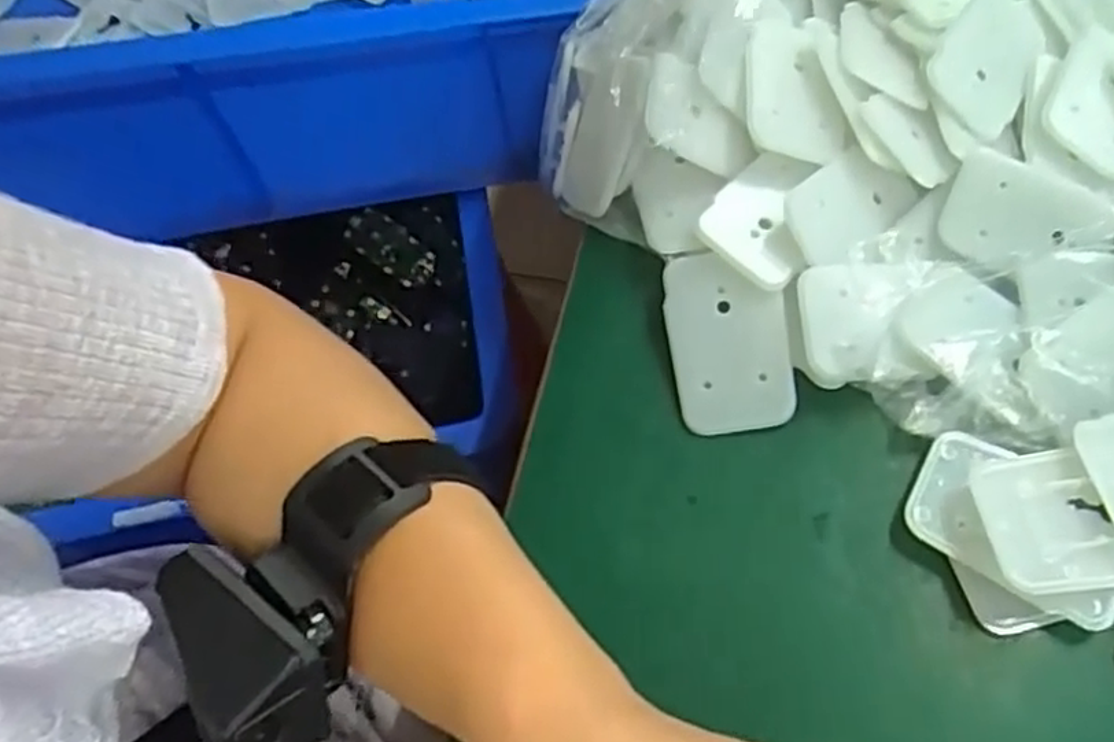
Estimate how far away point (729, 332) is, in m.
0.323
